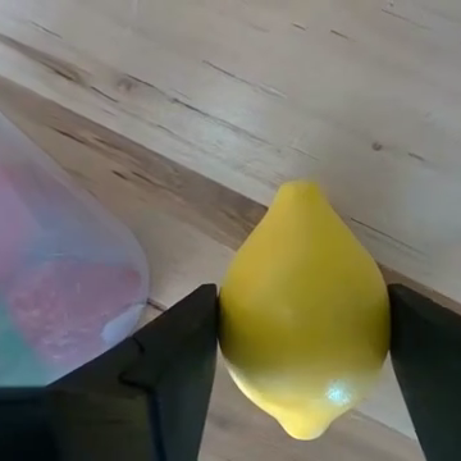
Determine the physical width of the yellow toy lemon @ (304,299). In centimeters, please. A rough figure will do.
4 cm

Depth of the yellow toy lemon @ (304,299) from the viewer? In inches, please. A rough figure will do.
4 in

